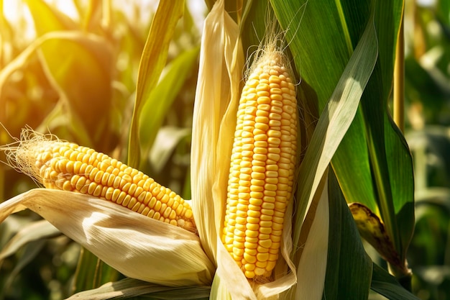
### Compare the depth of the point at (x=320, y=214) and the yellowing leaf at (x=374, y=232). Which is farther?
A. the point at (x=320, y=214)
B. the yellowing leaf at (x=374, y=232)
B

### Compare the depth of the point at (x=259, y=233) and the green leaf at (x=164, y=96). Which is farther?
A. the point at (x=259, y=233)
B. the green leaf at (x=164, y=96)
B

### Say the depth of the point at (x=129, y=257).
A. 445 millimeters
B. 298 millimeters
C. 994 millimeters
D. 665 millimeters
A

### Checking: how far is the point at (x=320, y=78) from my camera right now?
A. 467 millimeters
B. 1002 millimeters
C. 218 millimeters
A

